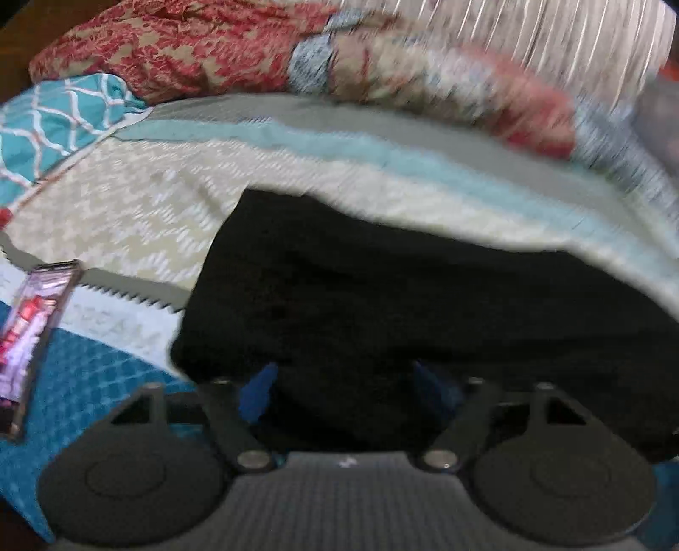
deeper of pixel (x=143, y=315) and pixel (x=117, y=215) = pixel (x=117, y=215)
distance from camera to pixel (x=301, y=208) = 20.3 centimetres
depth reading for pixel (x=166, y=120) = 41.3 centimetres
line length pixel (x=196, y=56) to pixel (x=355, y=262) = 62.4 centimetres
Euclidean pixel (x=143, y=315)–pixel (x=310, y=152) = 28.9 centimetres
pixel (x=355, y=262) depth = 18.5 centimetres
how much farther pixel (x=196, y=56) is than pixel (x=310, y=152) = 8.4 centimetres
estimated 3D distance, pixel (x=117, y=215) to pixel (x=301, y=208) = 19.9 centimetres
